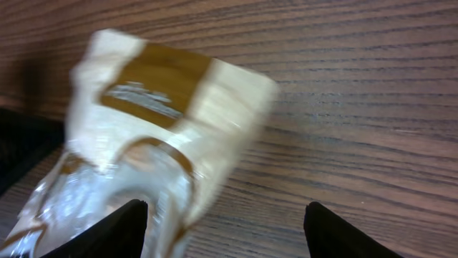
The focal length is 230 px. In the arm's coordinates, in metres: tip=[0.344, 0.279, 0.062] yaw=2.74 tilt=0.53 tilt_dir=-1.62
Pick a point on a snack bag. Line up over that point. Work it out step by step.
Snack bag: pixel (169, 107)
Spot straight below the gripper: (246, 184)
Gap right in the image: about -0.059 m
Gap up in the image: about 0.057 m
Image right, in the arm's axes = (cos(yaw), sin(yaw)) = (cos(2.74), sin(2.74)) = (-0.920, 0.391)
Image up, in the arm's axes = (-sin(yaw), cos(yaw)) = (-0.391, -0.920)
Move = gap right * image right + gap up * image up = -0.059 * (-0.920, 0.391) + 0.057 * (-0.391, -0.920) = (0.032, -0.076) m
New position = tip + move = (0.344, 0.279) + (0.032, -0.076) = (0.376, 0.203) m
Length of the move = sqrt(0.032^2 + (-0.076)^2) = 0.082 m
Already lined up (within 0.02 m)? 0.082 >= 0.02, so no
